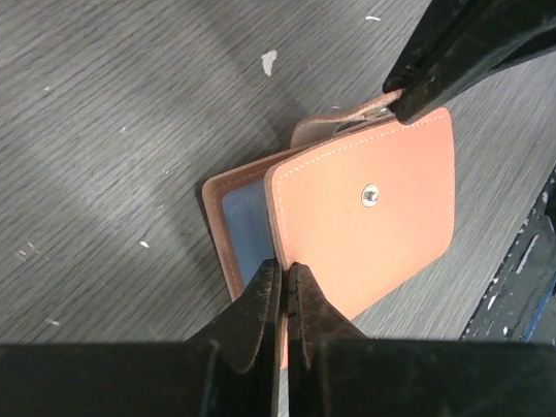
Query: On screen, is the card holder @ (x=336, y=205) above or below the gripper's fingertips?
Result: Above.
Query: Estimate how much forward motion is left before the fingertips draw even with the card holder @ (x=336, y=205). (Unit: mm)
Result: 18 mm.
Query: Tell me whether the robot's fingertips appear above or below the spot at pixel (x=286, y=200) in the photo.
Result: Below.
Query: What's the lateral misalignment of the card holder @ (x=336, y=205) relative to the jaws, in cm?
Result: 1.8 cm right.
